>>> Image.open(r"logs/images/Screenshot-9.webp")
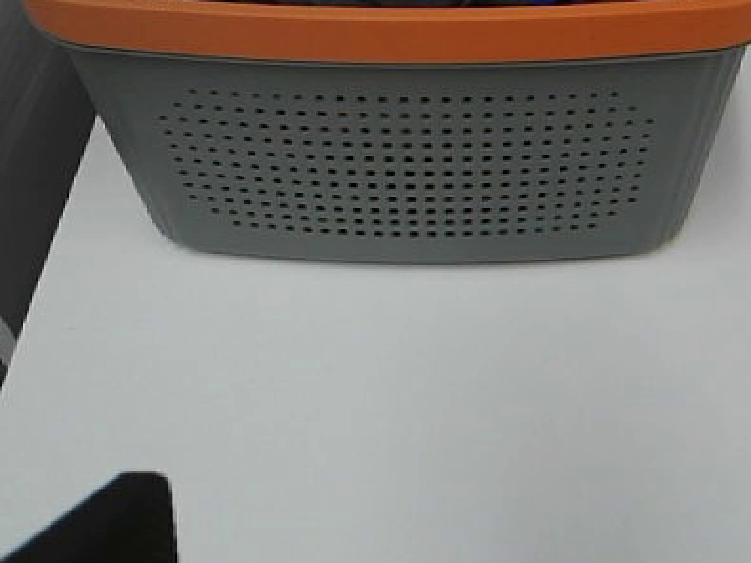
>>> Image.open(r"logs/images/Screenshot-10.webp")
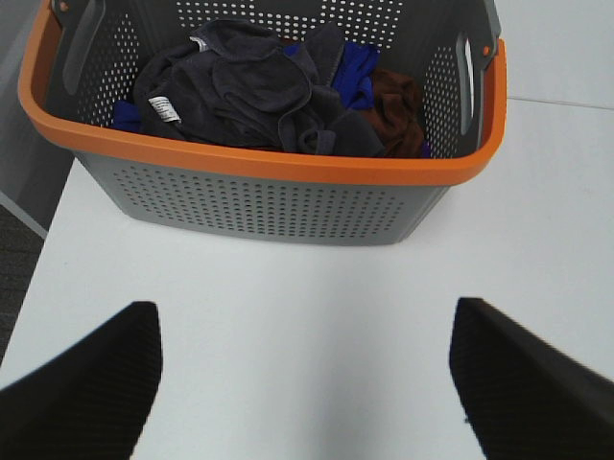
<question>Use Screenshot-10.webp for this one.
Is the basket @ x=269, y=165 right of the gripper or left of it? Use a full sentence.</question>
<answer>Measured against the claw, the basket @ x=269, y=165 lies left.</answer>
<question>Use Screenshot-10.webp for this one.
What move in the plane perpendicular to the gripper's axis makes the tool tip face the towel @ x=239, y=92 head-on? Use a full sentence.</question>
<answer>Before approaching the towel @ x=239, y=92, the arm must first move 6.1 centimetres to the left and 1.3 centimetres up.</answer>
